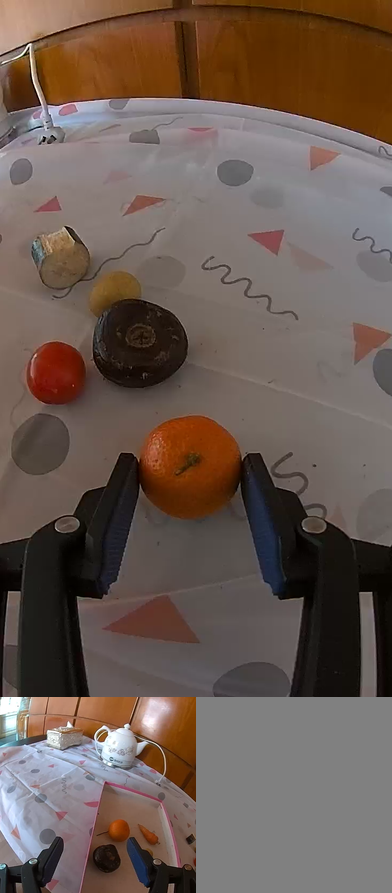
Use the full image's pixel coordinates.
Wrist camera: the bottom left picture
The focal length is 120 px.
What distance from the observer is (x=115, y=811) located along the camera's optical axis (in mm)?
261

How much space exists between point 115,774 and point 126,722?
332 mm

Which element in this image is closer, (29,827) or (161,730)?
(29,827)

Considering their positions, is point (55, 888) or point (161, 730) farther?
point (161, 730)

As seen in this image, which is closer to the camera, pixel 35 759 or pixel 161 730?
pixel 35 759

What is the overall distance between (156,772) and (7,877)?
58.8cm

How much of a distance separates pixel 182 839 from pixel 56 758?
51.8cm

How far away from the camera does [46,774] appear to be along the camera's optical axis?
0.321 m

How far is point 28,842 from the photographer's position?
6.55 inches

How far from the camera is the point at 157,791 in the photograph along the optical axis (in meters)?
0.369

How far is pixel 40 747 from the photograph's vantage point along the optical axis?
48.3 centimetres

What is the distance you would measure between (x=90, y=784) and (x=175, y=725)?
0.477 m

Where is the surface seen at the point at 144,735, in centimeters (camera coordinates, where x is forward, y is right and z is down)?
(47.2, 22.6, -29.5)

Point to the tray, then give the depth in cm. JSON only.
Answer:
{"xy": [135, 791], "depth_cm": 30.4}

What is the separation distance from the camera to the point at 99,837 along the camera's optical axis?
19.8 cm

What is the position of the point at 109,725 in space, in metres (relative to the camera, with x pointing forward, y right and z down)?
(0.547, 0.067, -0.383)

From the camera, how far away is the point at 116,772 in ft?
1.340

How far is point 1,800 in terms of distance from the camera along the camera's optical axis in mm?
210
